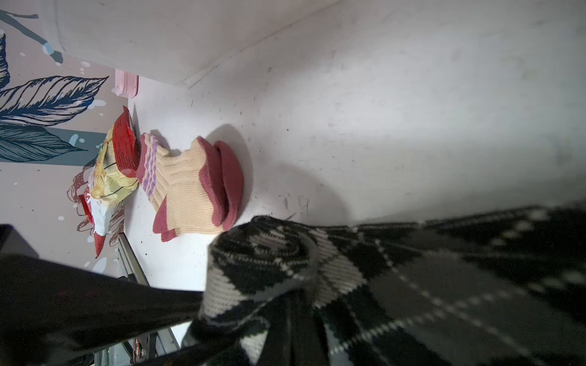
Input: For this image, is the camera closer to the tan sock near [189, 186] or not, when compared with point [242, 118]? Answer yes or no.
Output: No
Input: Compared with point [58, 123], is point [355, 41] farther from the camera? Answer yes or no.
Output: No
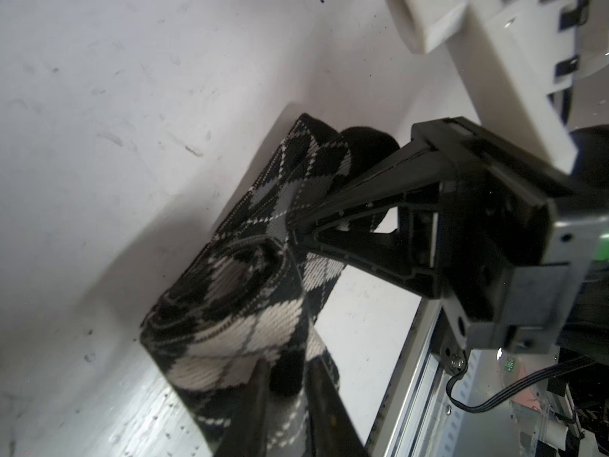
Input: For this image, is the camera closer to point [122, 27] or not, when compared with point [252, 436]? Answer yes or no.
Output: No
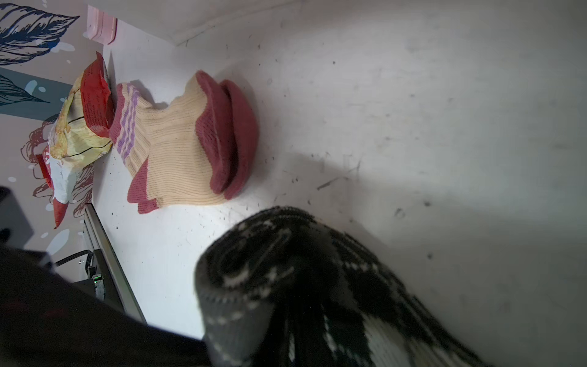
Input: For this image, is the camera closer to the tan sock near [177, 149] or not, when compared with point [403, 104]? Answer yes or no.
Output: No
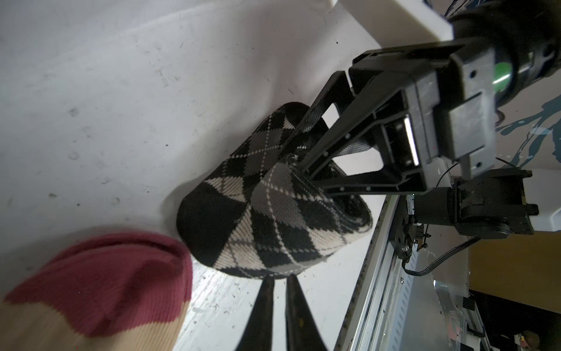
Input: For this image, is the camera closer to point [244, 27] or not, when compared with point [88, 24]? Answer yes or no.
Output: No
